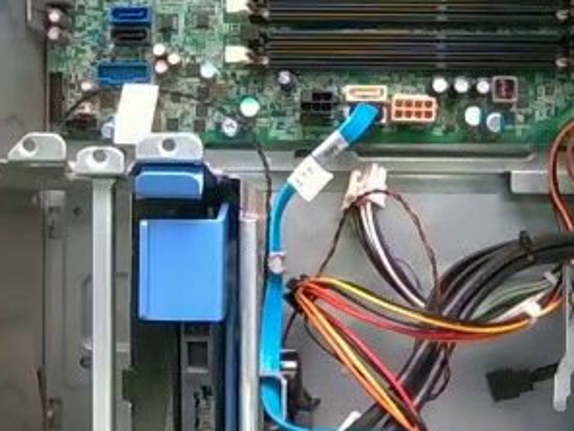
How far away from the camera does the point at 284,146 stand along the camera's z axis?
337 millimetres

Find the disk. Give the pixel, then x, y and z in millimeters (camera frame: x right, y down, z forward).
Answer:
(187, 424), at (-26, 55, 202)

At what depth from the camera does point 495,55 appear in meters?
0.329

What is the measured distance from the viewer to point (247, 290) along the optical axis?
0.680ft

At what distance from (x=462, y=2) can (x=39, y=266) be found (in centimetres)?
21.8

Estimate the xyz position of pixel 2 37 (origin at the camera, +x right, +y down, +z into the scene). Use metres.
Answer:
(-0.108, -0.068, 0.291)

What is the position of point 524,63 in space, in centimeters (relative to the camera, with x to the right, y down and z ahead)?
(10.2, -6.5, 33.0)

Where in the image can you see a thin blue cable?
(272, 311)

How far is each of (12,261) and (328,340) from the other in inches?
5.11

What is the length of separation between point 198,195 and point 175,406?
0.186 feet

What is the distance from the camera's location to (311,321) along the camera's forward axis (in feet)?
0.965

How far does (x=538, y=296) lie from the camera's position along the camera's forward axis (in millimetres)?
300

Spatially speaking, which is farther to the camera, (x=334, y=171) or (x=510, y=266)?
(x=334, y=171)

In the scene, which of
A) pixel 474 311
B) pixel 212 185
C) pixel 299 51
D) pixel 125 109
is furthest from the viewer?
pixel 299 51

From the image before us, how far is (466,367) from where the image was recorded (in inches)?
13.87

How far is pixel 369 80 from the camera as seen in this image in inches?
13.15

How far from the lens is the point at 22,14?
1.020ft

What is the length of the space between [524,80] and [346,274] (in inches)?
4.54

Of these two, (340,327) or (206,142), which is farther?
(206,142)
